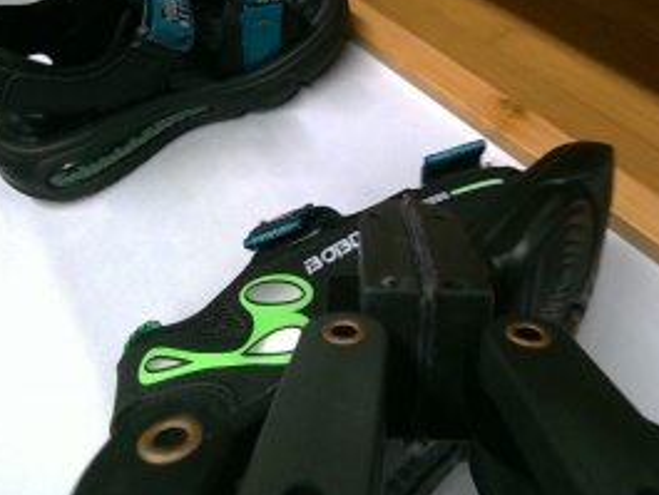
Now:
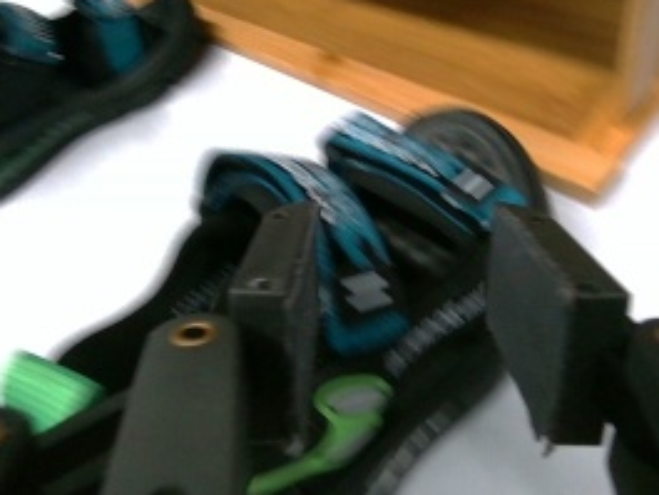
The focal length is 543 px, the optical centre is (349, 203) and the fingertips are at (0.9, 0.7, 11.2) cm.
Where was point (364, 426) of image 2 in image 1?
out of view
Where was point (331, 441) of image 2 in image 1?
out of view
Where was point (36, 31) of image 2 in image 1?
[173, 10]
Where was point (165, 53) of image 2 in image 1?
[303, 49]
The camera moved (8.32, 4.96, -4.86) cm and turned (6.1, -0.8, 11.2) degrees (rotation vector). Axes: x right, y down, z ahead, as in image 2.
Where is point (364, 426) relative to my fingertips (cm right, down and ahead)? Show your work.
Match in image 1: out of view, so can't triangulate
Estimated depth ~ 14.7 cm
Right of the camera = (x - centre x) * depth / focal length = (364 - 349) * 14.7 / 543 = 0.4 cm
Down from the camera = (y - centre y) * depth / focal length = (426 - 203) * 14.7 / 543 = 6.0 cm
Offset = (right, down, depth) - fingertips = (0.4, 6.0, 14.7) - (0.9, 0.7, 11.2) = (-0.5, 5.3, 3.5) cm
Is that point where the fingertips would close? no
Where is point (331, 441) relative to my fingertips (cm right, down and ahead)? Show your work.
Match in image 1: out of view, so can't triangulate
Estimated depth ~ 14.3 cm
Right of the camera = (x - centre x) * depth / focal length = (331 - 349) * 14.3 / 543 = -0.5 cm
Down from the camera = (y - centre y) * depth / focal length = (441 - 203) * 14.3 / 543 = 6.3 cm
Offset = (right, down, depth) - fingertips = (-0.5, 6.3, 14.3) - (0.9, 0.7, 11.2) = (-1.4, 5.6, 3.1) cm
Is that point where the fingertips would close? no
